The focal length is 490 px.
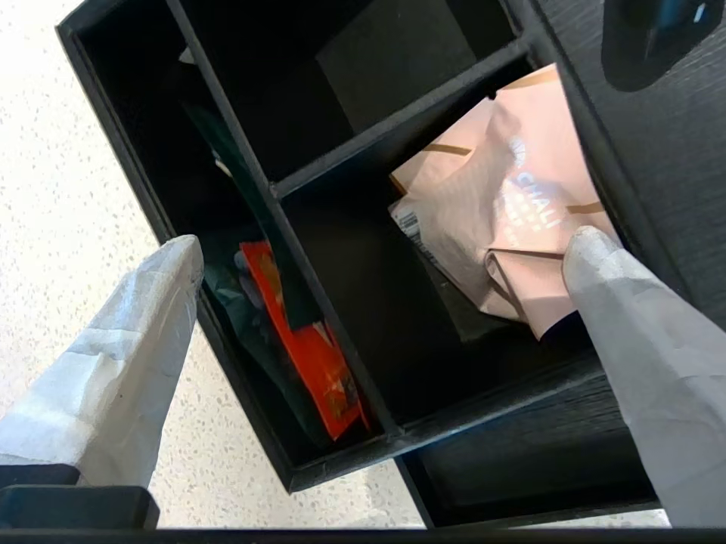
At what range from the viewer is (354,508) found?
260 millimetres

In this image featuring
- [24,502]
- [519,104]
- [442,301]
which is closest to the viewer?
[24,502]

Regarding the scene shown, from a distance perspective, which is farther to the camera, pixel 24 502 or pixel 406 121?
pixel 406 121

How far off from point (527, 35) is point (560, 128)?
2.4 centimetres

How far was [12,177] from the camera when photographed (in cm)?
33.7

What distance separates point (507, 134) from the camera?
0.423 ft

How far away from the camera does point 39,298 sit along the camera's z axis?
0.36 metres

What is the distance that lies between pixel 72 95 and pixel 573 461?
0.34 metres

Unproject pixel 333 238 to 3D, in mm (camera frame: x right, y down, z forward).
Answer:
(-10, -11, 156)

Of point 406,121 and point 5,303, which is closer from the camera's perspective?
point 406,121

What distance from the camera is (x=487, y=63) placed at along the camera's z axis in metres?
0.13

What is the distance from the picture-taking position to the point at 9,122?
32.6cm

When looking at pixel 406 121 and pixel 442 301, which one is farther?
pixel 442 301

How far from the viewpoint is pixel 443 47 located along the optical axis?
0.18 metres

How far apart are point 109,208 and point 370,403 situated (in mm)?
238

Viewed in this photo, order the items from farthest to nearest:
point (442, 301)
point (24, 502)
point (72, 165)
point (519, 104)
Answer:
point (72, 165) > point (442, 301) > point (519, 104) > point (24, 502)

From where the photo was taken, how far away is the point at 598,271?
11.5cm

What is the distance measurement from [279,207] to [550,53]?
0.08 m

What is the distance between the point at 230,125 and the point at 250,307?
0.05 meters

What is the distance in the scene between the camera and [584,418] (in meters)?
0.20

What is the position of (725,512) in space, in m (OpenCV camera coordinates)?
(0.057, 0.038, 0.079)

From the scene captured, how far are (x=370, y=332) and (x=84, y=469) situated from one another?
0.296 feet

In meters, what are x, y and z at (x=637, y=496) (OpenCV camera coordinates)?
(0.102, 0.084, 0.185)
